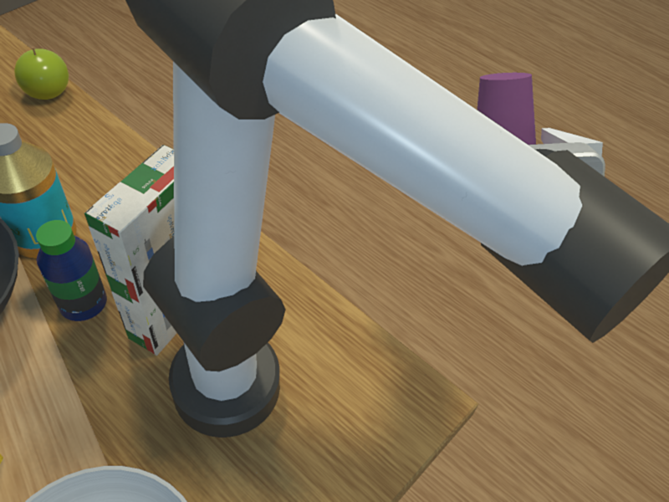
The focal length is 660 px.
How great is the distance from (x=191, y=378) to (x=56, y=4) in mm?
2233

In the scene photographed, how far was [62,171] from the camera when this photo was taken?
78.0 centimetres

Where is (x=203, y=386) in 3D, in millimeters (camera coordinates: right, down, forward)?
(-111, 114, 562)

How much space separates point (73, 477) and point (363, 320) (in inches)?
11.89

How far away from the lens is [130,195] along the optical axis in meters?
0.517

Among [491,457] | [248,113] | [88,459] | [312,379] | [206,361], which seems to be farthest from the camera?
[491,457]

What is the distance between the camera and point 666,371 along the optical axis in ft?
5.210

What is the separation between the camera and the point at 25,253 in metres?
0.693

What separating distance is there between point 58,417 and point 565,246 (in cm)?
46.4

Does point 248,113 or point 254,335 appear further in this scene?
point 254,335

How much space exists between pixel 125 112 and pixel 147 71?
0.211m

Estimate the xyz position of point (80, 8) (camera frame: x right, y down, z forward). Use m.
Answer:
(-0.908, -0.866, 2.378)

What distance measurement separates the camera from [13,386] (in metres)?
0.606

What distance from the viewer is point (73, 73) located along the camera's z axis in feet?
7.054

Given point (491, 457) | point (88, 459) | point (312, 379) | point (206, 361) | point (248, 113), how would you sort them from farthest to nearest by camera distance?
1. point (491, 457)
2. point (312, 379)
3. point (88, 459)
4. point (206, 361)
5. point (248, 113)

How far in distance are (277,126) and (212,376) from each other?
1.584 metres

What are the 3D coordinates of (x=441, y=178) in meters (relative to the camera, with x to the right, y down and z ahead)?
(0.054, -0.037, 0.338)

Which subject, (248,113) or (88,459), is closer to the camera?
(248,113)

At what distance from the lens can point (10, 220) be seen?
0.651m

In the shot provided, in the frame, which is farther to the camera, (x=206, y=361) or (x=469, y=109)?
(x=206, y=361)

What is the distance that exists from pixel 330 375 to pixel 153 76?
1.775 metres

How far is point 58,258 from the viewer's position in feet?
1.937

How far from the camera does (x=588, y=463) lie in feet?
4.702
